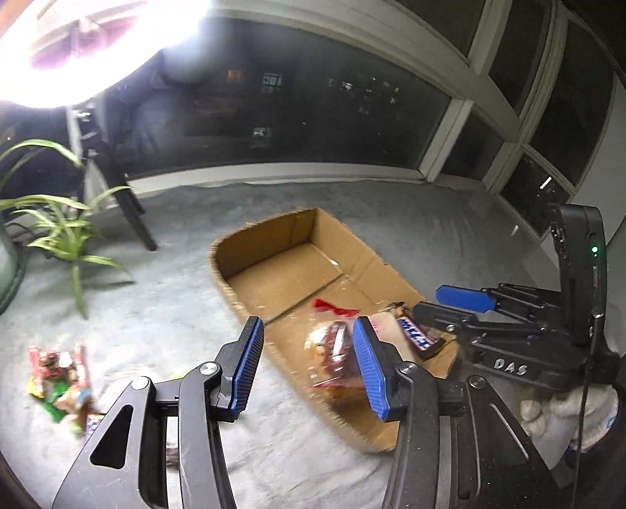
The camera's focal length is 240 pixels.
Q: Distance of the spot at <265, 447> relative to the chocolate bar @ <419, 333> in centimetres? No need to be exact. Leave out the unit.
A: 21
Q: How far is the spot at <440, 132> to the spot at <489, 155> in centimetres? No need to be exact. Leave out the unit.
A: 59
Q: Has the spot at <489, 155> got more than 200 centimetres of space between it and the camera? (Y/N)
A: N
